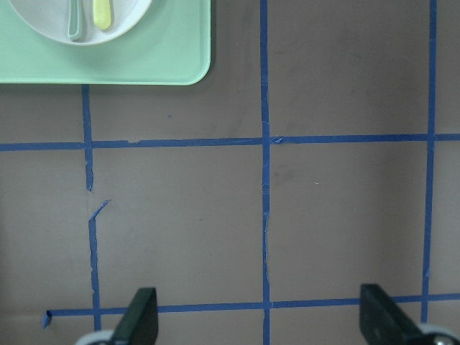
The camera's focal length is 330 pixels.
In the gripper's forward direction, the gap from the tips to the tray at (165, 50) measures 12.2 inches.
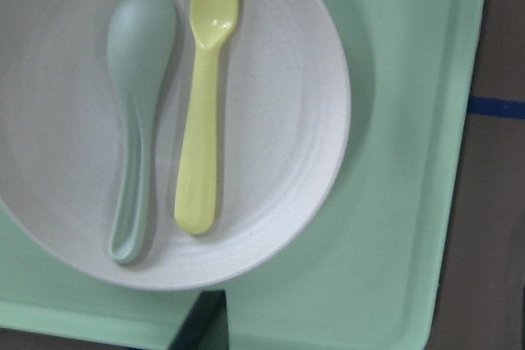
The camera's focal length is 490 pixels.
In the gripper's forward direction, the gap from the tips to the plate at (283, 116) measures 3.8 inches.
